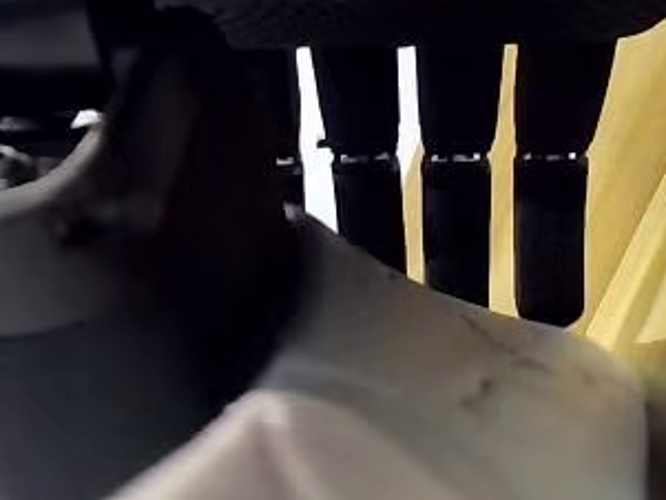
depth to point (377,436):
68 millimeters
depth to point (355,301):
79 millimeters
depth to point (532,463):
75 millimeters
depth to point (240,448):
62 millimeters
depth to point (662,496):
105 millimeters
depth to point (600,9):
69 millimeters
